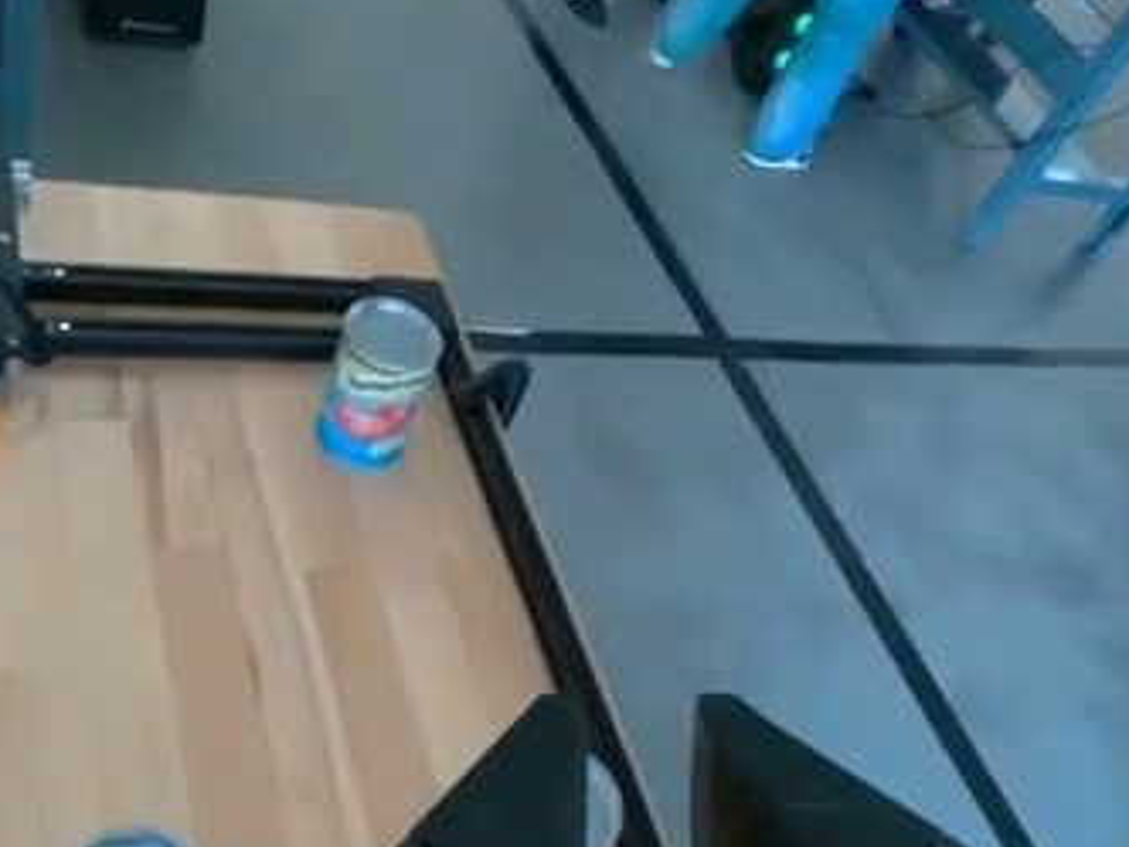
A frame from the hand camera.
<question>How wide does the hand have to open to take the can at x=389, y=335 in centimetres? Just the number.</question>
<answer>6.1</answer>
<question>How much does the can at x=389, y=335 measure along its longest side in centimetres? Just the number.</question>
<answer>11.4</answer>
